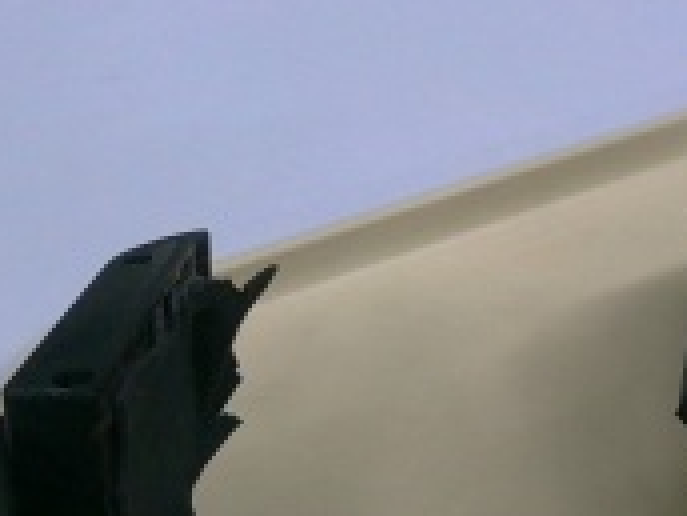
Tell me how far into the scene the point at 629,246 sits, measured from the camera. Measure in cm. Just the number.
21.9
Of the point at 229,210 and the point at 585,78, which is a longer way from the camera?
point at 585,78
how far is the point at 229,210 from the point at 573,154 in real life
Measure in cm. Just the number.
8.9
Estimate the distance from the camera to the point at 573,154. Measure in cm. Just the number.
22.3
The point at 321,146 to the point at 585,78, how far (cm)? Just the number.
8.4
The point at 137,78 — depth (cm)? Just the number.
24.7
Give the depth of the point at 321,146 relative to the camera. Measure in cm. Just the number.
23.6
